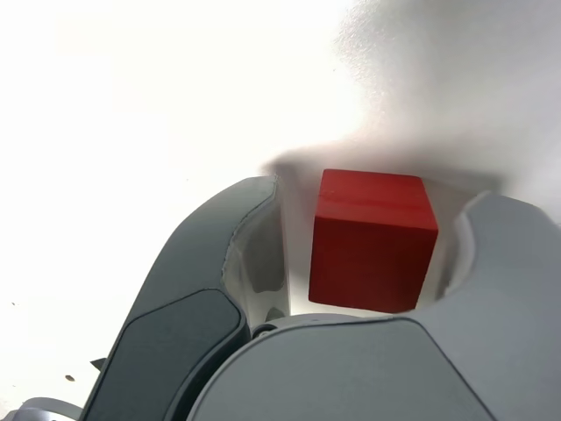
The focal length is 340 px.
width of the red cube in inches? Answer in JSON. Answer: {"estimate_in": 1.5}
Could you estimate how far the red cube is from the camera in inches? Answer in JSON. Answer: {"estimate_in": 4.4}
